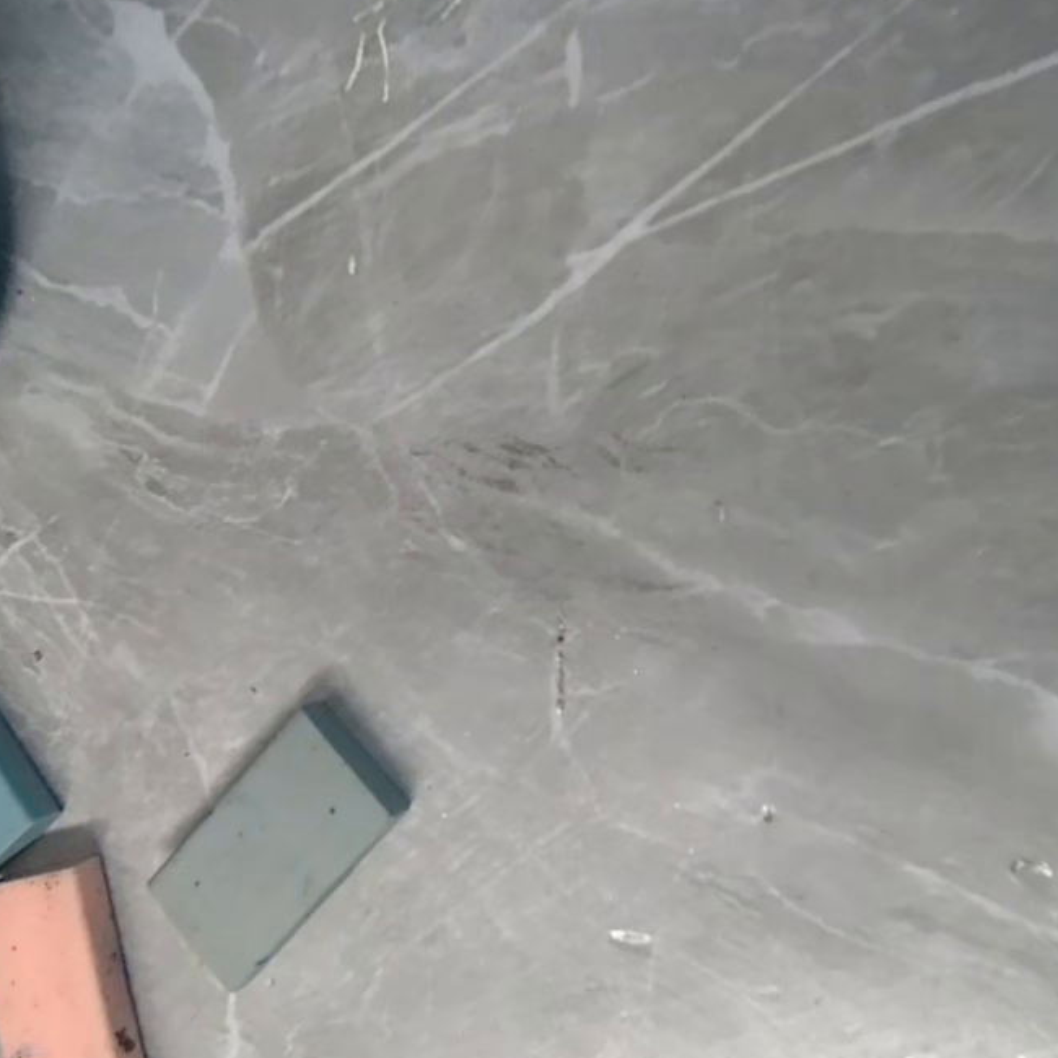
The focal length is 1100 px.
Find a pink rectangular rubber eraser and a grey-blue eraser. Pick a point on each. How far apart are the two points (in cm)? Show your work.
Pink rectangular rubber eraser: at (51, 943), depth: about 20.5 cm
Grey-blue eraser: at (311, 808), depth: about 19.1 cm
Gap across the image: about 5.8 cm
Depth gap = 20.5 - 19.1 = 1.4 cm
Straight-line distance = sqrt(gap across the image^2 + depth gap^2) = sqrt(5.8^2 + 1.4^2) = 6.0 cm
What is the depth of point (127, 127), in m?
0.207
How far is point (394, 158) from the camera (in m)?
0.193
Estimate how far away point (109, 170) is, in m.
0.208
